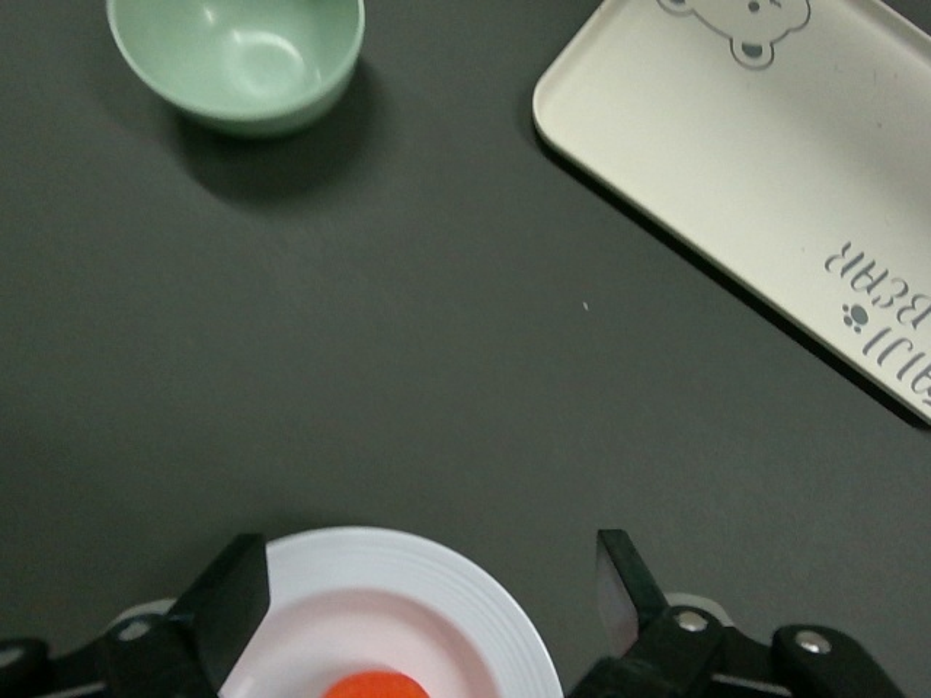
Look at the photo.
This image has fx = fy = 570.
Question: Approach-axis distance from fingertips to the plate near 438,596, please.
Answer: Roughly 11.7 cm.

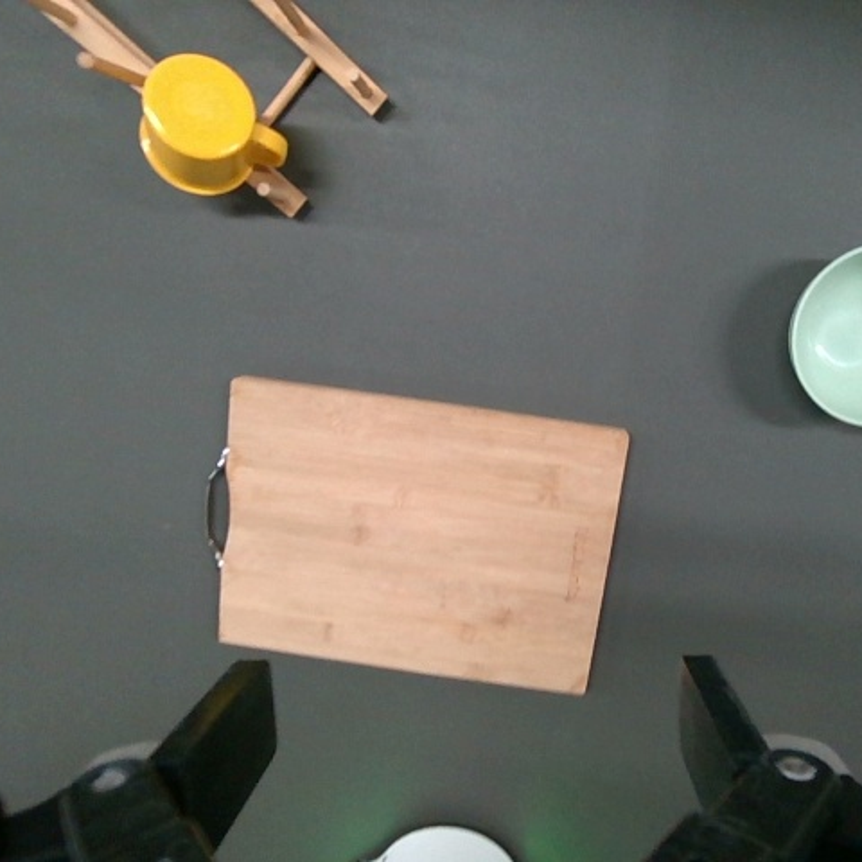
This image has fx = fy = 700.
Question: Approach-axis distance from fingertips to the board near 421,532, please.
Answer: Roughly 42.2 cm.

